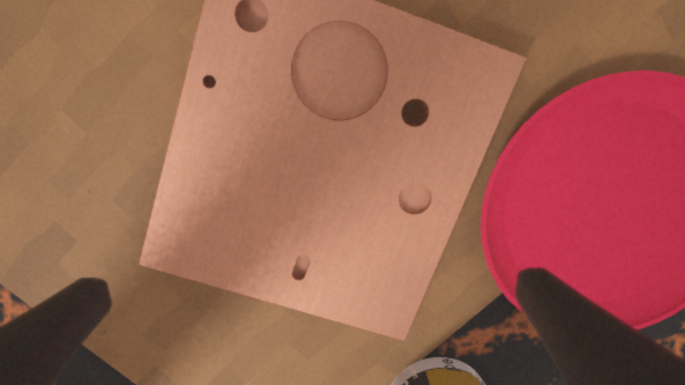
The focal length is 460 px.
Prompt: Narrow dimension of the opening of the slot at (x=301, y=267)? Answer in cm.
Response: 0.8 cm

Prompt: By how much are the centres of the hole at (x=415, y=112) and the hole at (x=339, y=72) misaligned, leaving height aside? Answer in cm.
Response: 4.3 cm

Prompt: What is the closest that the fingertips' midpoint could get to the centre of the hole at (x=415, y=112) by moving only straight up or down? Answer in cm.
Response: 5.4 cm

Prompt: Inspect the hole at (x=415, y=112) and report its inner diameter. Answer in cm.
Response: 1.4 cm

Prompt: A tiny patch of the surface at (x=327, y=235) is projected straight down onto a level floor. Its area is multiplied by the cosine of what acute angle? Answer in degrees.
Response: 0°

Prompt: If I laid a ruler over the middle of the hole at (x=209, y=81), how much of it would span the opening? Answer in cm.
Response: 0.7 cm

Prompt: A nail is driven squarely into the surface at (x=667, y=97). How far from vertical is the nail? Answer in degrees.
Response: 27°

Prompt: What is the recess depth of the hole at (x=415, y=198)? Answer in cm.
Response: 0.4 cm

